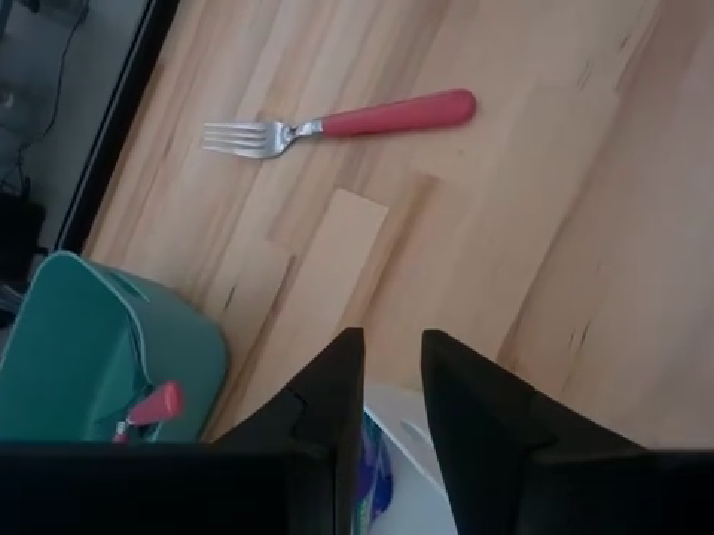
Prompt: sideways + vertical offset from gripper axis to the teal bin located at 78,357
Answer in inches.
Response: 9 in to the left / 5 in down

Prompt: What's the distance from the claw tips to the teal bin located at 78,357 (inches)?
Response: 14 in

